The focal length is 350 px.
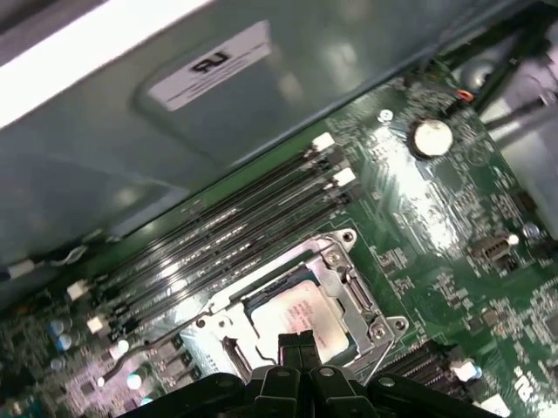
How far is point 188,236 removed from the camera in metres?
0.19

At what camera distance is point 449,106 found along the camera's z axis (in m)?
0.18

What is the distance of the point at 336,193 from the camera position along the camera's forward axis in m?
0.19

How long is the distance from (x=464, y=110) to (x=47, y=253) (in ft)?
0.74

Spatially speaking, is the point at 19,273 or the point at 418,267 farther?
the point at 418,267

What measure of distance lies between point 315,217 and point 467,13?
123 mm

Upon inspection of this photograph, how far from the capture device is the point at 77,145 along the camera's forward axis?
8.3 cm

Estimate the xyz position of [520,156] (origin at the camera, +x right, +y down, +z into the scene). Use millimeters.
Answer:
(144, -33, 203)

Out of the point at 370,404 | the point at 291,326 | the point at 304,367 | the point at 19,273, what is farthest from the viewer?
the point at 291,326

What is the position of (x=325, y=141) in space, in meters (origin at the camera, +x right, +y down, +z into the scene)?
(0.024, -0.036, 0.173)

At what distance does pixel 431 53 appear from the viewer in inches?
7.25

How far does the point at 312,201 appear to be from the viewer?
0.19 metres

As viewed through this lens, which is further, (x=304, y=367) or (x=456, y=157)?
(x=456, y=157)

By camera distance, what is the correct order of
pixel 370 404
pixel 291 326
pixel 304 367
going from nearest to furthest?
1. pixel 370 404
2. pixel 304 367
3. pixel 291 326

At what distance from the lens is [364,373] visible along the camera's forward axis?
0.616 feet

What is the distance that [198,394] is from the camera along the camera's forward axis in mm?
95

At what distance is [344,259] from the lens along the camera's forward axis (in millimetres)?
185

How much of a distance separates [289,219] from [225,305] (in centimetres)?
5.9

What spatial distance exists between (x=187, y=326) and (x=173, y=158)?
106 mm

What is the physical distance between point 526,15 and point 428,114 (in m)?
0.09

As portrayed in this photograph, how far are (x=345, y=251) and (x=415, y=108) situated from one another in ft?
0.29

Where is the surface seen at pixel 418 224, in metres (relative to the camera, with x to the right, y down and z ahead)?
(0.078, 0.006, 0.189)

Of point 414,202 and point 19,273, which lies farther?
point 414,202
